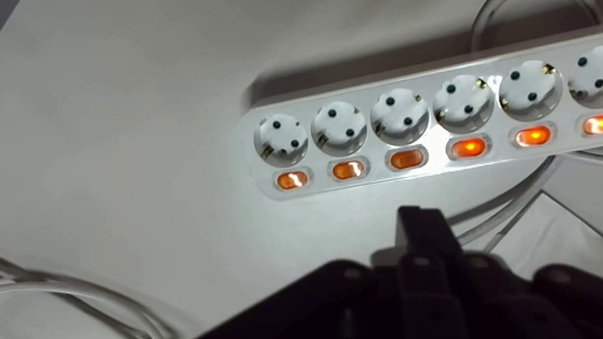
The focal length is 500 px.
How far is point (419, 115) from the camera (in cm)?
34.9
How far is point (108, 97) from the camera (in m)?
0.389
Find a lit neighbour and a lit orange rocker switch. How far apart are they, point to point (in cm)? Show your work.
Lit neighbour: at (533, 136), depth: about 33.1 cm
Lit orange rocker switch: at (469, 147), depth: about 33.9 cm
Gap in the image plane: about 4.1 cm
Depth gap = 33.9 - 33.1 = 0.8 cm
Distance = sqrt(gap in the image plane^2 + depth gap^2) = sqrt(4.1^2 + 0.8^2) = 4.2 cm
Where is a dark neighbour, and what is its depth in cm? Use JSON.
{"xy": [406, 158], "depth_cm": 34.7}
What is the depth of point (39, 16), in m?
0.371
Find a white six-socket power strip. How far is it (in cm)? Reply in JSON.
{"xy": [497, 106], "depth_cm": 32.6}
